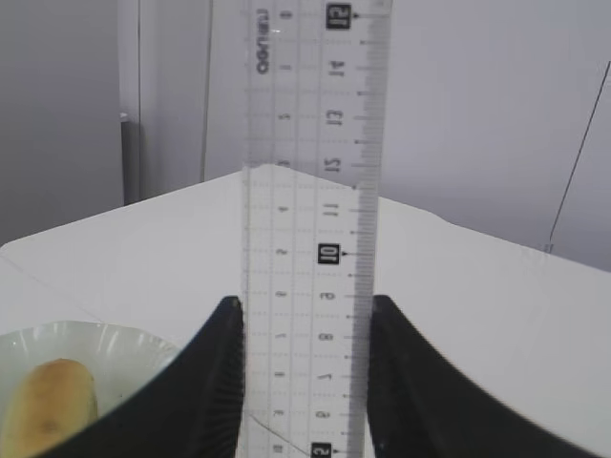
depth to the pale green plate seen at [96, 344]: 16.3 inches.
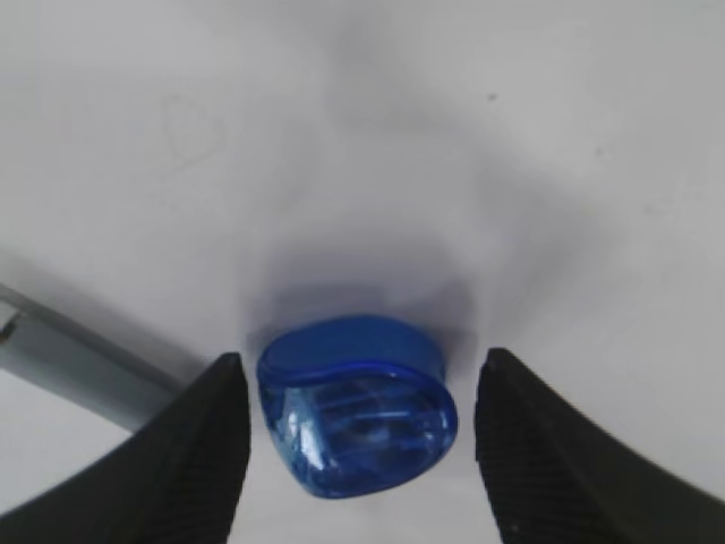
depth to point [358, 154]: 4.2 inches.
